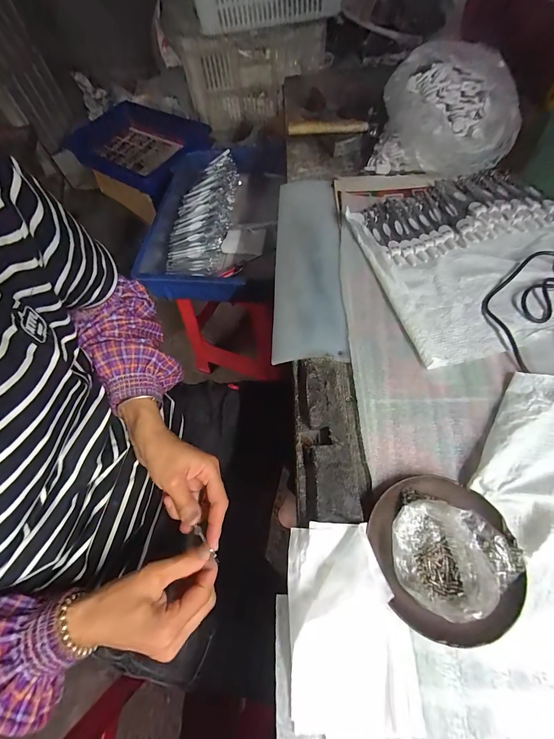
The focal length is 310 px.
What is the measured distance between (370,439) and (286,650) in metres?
0.189

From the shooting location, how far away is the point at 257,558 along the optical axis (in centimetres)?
47.2

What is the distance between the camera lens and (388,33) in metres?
1.062

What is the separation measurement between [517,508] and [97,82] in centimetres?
266.7

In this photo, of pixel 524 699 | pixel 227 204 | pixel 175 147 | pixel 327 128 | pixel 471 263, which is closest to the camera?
pixel 524 699

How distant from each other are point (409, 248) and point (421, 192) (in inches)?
5.18

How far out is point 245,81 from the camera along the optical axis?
100.6cm

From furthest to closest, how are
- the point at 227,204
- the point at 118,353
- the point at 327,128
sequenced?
the point at 227,204
the point at 327,128
the point at 118,353

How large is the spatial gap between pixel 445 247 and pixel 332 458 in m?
0.337

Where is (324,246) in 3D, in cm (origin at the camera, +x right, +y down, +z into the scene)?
(7.1, -18.4, 46.9)

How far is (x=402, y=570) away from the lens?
25.1 centimetres

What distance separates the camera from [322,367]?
34.4 centimetres

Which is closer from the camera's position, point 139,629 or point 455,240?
point 139,629

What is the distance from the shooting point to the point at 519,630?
0.237 m

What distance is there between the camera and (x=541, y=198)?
1.465 feet

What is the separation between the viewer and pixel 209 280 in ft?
1.827

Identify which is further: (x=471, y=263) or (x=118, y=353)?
(x=471, y=263)

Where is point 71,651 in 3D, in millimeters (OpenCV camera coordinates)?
(-167, 228, 253)

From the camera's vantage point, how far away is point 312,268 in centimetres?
45.7

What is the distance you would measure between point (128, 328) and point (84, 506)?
20.0 centimetres

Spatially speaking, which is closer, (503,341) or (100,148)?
(503,341)

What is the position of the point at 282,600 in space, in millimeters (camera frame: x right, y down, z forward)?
(4, 198, 268)

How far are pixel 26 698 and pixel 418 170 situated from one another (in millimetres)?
772
